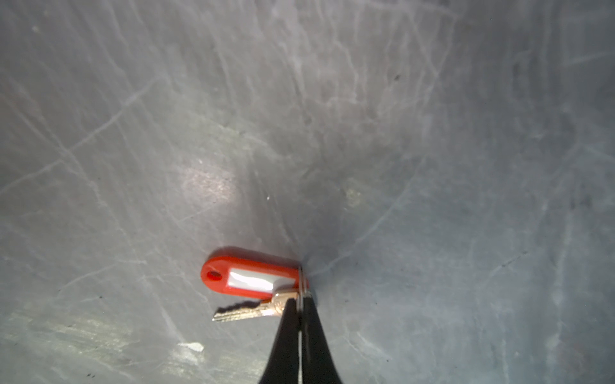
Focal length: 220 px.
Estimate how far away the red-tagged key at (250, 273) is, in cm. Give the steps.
Physical size ≈ 4.3 cm
Edges: (202, 266), (298, 281)
Apparent size = sqrt((298 - 202)^2 + (281 - 266)^2) = 97 px
Distance from the camera = focal length * physical size / apparent size = 220 * 4.3 / 97 = 9.8 cm
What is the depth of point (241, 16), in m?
0.063
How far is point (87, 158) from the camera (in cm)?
7.7
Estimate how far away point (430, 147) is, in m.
0.081
